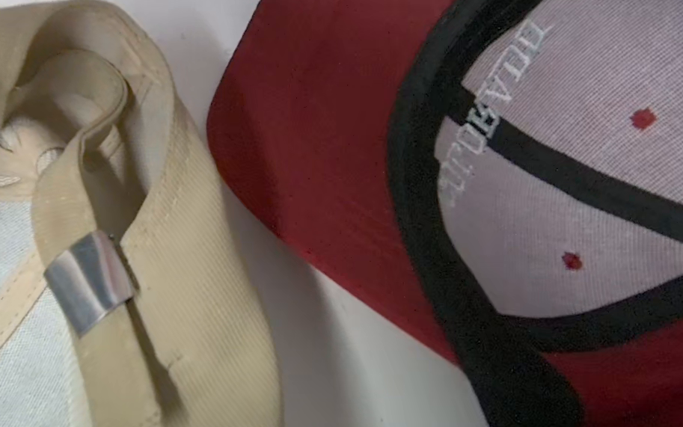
Query: I'd like the distance from the camera to the spot at (41, 315). Answer in a sentence.
Result: In this image, the depth of the spot at (41, 315) is roughly 15.1 centimetres.
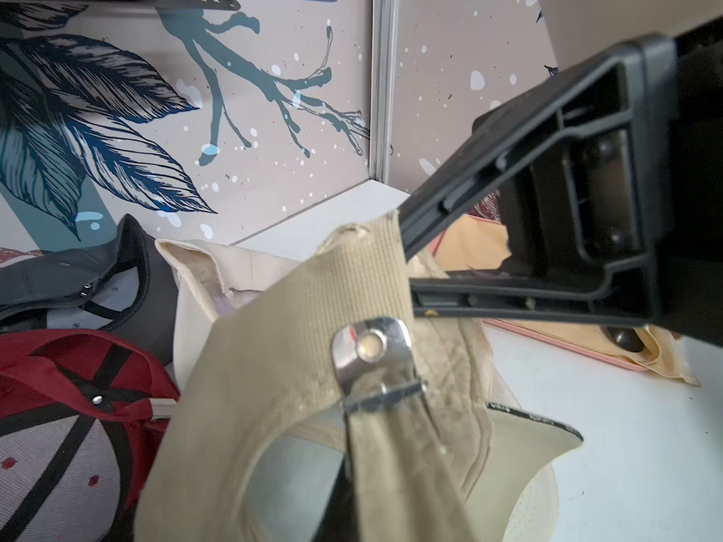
Query: I'd like the distance from the camera to the strap seen at (394, 461). Answer in a sentence.
Result: In this image, the depth of the strap seen at (394, 461) is roughly 6.0 centimetres.
